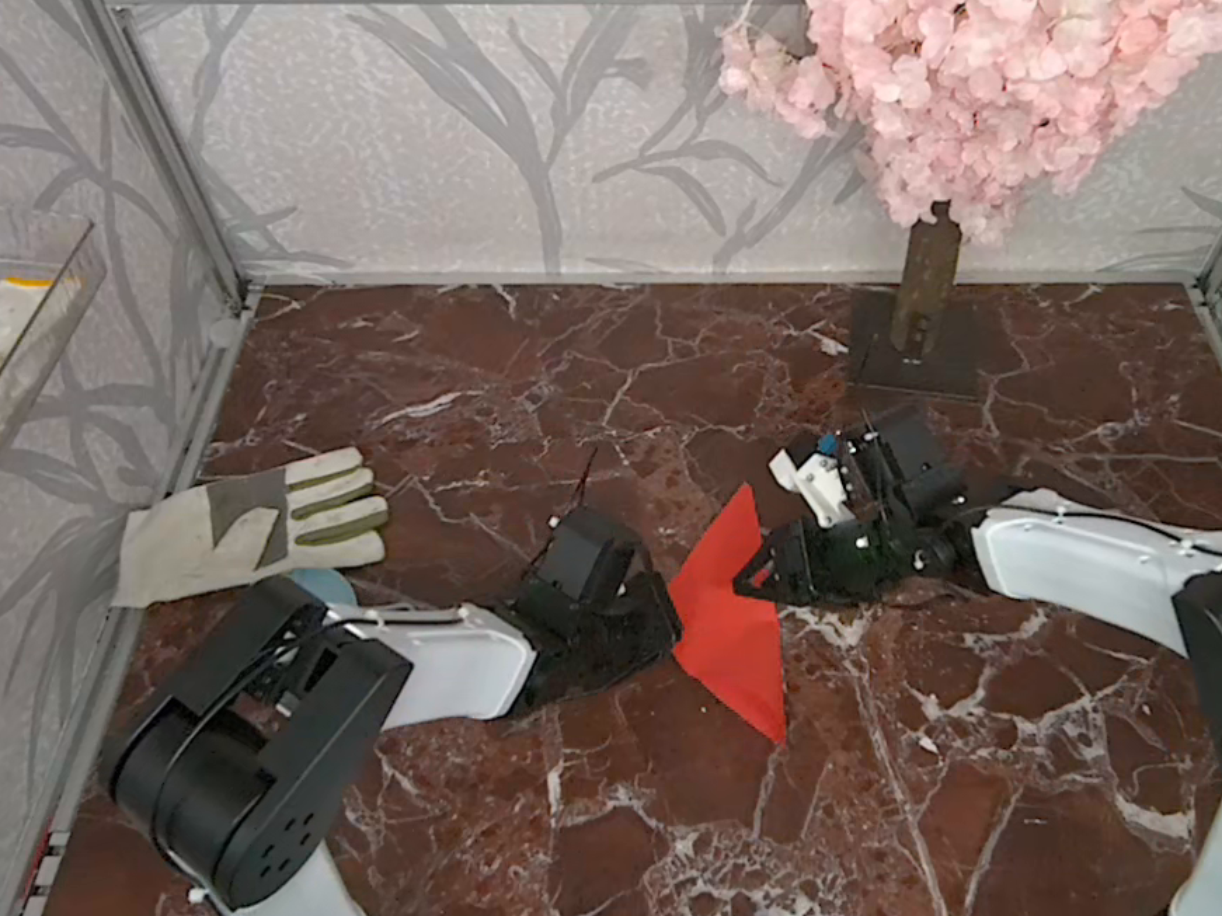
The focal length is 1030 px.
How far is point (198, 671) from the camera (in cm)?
49.5
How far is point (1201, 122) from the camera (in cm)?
111.8
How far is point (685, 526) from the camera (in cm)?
101.9
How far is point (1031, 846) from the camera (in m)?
0.84
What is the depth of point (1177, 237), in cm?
124.1
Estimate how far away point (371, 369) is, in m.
1.16
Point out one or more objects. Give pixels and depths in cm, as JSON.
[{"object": "white grey work glove", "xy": [321, 512], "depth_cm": 101.9}]
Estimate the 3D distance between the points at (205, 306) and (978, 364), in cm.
90.7
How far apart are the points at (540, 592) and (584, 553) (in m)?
0.05
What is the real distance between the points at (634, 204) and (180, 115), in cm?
49.1
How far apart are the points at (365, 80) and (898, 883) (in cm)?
89.9
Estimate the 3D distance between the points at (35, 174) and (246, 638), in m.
0.62
